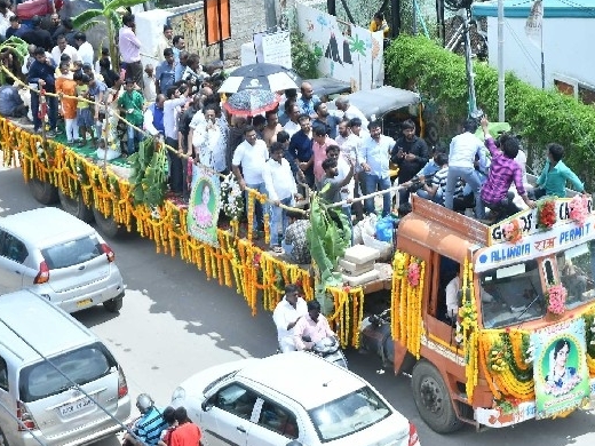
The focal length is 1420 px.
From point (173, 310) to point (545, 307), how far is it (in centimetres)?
635

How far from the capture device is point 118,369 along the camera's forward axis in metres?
16.4

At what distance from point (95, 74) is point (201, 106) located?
135 inches

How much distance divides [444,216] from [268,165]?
3.53 meters

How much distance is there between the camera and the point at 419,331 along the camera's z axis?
16327 millimetres

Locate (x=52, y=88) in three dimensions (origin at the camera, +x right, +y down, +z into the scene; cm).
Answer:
(-401, -220, 2338)

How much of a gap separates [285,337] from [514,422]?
301 cm

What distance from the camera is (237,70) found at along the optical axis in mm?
21962

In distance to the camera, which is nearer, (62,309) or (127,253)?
(62,309)

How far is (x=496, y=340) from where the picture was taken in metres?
15.3

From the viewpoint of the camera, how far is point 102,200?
21908 mm

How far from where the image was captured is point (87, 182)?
22178 millimetres

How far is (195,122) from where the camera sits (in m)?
20.2

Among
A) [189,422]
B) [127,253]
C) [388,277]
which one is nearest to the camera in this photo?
[189,422]

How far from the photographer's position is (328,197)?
61.2ft

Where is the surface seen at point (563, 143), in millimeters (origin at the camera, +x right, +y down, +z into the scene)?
(3912, -1169, 20833)

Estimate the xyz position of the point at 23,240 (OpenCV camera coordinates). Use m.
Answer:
(-3.70, 0.24, 19.36)

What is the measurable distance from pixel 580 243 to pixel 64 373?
19.5 feet

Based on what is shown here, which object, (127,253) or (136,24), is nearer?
(127,253)

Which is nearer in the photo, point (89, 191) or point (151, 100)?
point (89, 191)

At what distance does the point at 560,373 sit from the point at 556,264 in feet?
3.98

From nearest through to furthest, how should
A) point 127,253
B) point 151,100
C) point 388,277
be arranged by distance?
point 388,277, point 127,253, point 151,100

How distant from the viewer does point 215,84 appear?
75.4 feet
